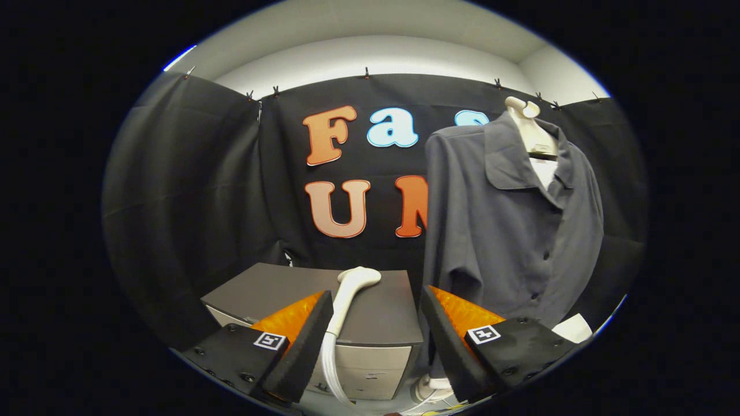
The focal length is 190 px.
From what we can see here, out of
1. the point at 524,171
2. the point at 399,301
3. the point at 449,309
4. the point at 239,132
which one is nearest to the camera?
the point at 449,309

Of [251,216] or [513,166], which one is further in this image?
[251,216]

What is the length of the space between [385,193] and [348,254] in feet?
1.398

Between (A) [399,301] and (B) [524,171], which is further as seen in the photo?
(A) [399,301]

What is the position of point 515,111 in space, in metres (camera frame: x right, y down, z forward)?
(0.291, -0.246, 0.245)

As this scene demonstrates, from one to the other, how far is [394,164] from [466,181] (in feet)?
2.258

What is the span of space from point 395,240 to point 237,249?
2.762 ft

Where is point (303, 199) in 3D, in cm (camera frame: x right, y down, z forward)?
(-40.2, -10.8, 102.4)

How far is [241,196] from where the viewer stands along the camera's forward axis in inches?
33.71

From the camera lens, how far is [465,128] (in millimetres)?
275

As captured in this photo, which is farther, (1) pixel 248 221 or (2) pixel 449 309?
(1) pixel 248 221

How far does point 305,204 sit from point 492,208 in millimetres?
969

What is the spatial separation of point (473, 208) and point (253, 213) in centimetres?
108.7

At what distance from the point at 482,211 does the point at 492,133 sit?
164 mm

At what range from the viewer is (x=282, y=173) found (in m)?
1.030

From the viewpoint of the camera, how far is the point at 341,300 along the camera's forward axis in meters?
0.367

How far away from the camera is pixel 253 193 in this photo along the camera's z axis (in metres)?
0.944

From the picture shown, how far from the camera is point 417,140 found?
87.9 cm

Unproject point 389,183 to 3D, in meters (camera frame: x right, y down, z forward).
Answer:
(0.075, -0.180, 0.909)

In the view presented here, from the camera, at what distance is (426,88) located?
0.831 m

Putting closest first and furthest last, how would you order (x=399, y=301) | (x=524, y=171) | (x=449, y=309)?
(x=449, y=309) → (x=524, y=171) → (x=399, y=301)

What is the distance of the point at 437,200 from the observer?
0.294 meters

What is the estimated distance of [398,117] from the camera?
2.870 ft
